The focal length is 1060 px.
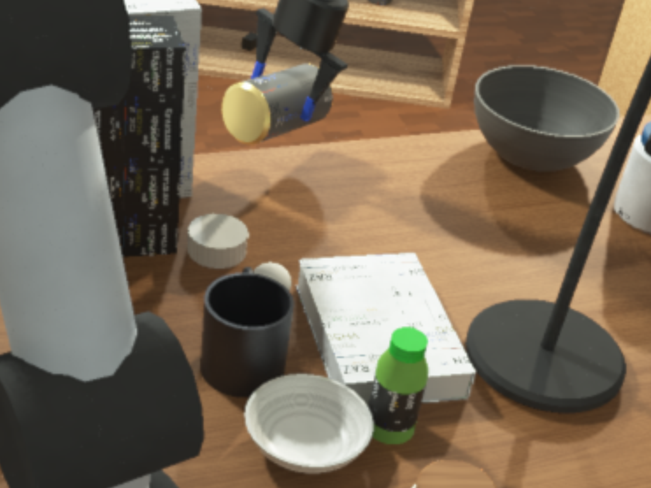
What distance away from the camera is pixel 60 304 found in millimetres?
626

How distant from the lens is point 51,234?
0.617 m

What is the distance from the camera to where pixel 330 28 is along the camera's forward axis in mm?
1096

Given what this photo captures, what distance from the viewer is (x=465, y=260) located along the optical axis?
111.6cm

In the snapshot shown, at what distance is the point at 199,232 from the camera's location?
3.465 feet

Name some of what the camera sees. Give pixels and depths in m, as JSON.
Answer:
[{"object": "can", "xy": [272, 104], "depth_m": 1.118}, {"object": "book", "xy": [367, 316], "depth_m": 0.969}]

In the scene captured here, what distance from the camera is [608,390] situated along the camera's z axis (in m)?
0.952
